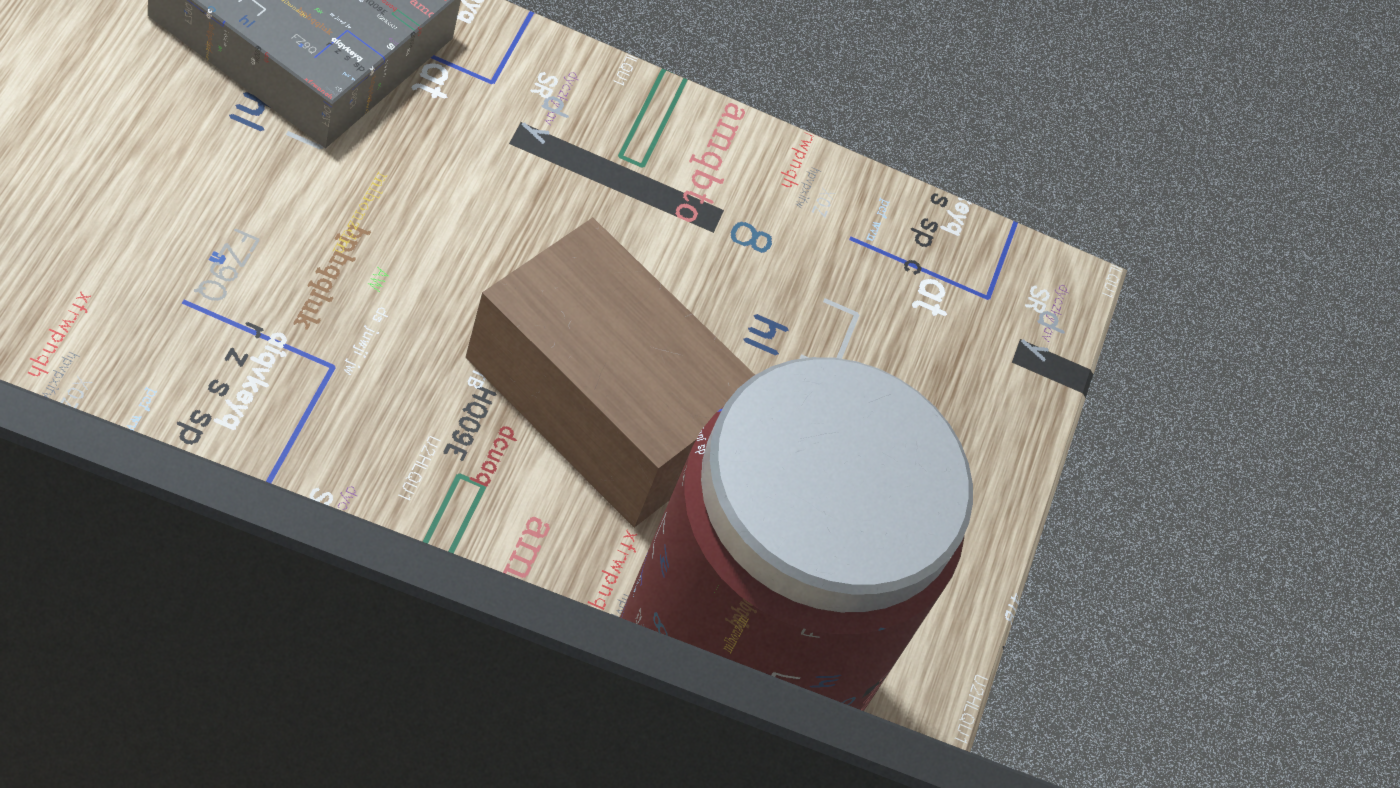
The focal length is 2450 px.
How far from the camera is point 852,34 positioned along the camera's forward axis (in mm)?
2146

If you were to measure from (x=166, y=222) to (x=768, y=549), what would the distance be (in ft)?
0.97

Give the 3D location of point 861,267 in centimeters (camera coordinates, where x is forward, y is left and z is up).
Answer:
(91.2, -6.0, 4.7)

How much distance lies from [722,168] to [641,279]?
0.10 metres

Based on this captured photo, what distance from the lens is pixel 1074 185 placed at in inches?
83.08

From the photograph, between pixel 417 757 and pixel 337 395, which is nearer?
pixel 417 757

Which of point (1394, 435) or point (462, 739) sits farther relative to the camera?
point (1394, 435)

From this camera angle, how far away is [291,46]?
87.3cm

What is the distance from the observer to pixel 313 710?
35.4 cm

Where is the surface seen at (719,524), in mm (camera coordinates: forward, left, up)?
(680, -5, -36)

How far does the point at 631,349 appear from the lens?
0.82 metres

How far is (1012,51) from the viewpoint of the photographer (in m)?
2.18

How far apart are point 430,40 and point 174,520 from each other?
1.984ft

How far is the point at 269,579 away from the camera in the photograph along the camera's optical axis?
1.070ft

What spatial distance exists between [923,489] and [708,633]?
76mm

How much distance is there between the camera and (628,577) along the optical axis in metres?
0.82

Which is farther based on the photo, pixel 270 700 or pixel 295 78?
pixel 295 78
